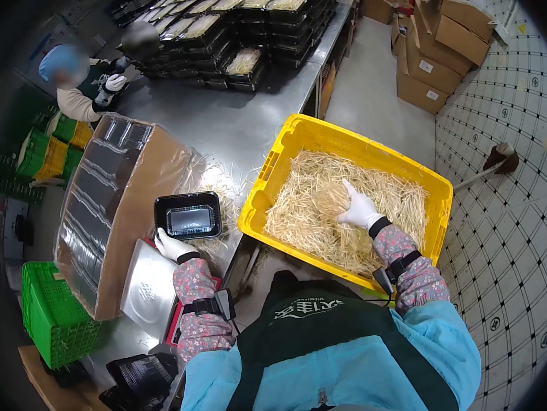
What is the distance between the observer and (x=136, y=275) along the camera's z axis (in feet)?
1.84

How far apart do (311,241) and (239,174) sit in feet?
1.05

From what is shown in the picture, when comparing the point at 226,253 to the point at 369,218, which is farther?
the point at 226,253

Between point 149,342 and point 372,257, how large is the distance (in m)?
0.90

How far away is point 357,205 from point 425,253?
11.25 inches

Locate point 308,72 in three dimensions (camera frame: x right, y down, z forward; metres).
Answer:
(0.147, -0.546, 0.731)

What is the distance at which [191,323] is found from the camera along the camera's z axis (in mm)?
355

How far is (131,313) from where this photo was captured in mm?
530

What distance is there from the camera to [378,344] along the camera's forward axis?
21.0cm

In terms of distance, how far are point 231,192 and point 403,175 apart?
0.58 meters

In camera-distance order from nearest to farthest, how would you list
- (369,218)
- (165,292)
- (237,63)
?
(369,218), (165,292), (237,63)

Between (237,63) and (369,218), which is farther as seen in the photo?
(237,63)

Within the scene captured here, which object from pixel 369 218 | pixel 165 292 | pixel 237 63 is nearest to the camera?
pixel 369 218

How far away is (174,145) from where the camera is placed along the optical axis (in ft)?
2.04

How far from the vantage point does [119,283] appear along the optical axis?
546 mm

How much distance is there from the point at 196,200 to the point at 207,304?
307 millimetres

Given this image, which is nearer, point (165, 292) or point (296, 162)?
point (165, 292)

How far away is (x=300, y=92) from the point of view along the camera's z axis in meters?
0.72

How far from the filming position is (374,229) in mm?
453

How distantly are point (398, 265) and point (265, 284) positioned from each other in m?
1.07

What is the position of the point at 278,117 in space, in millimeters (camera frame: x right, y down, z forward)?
(18, -314, 711)

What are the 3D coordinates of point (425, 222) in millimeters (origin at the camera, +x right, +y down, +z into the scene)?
(493, 56, 549)

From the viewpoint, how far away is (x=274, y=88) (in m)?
0.73
